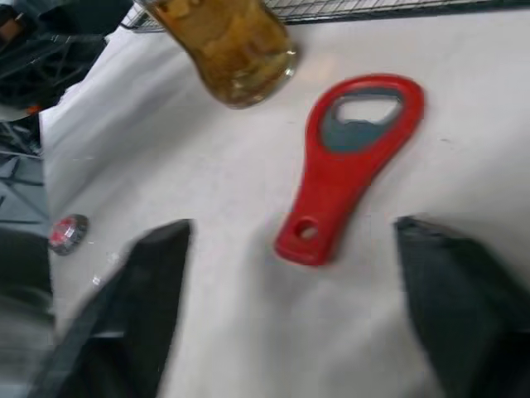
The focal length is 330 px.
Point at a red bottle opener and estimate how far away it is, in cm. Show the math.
Pixel: (346, 152)
Edge pixels: (276, 250), (392, 76)
Span in the image = sqrt((392 - 276)^2 + (250 - 76)^2) = 209 px
Real span ≈ 8.5 cm
Depth = focal length * real span / span in the image = 330 * 8.5 / 209 = 13.4 cm
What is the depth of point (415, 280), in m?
0.082
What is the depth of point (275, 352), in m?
0.106
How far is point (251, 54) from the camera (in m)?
0.169
